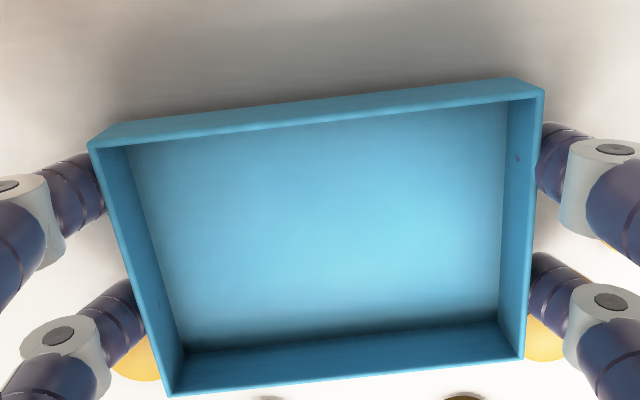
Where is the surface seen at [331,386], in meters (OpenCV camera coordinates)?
(0.006, 0.104, 0.266)

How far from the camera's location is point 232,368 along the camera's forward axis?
22.2 centimetres

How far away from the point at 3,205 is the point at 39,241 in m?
0.014

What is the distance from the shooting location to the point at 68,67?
19.3cm

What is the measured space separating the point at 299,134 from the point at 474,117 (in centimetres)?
7.1

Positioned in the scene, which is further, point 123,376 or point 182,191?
point 123,376

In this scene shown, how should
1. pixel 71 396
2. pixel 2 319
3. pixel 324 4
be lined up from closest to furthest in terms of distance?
pixel 71 396, pixel 324 4, pixel 2 319

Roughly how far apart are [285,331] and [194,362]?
0.046m

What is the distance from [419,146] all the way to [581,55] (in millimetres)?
78

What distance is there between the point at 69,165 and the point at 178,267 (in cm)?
6.7

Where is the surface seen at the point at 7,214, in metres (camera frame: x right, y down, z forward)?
(-0.089, 0.004, 0.136)

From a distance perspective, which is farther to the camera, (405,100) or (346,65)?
(346,65)

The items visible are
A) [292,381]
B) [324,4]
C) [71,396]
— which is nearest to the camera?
[71,396]

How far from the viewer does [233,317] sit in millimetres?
226

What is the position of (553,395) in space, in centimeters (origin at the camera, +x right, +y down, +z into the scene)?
(13.5, 11.3, 27.4)

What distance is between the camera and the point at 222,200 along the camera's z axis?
0.202 meters

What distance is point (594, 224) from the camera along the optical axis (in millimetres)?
142

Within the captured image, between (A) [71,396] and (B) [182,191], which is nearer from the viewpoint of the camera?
(A) [71,396]

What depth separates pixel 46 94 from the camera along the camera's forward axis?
19.7cm

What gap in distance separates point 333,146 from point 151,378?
0.159 m

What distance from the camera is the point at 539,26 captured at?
0.192 m

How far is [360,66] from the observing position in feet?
0.644

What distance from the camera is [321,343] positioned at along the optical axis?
0.757 feet
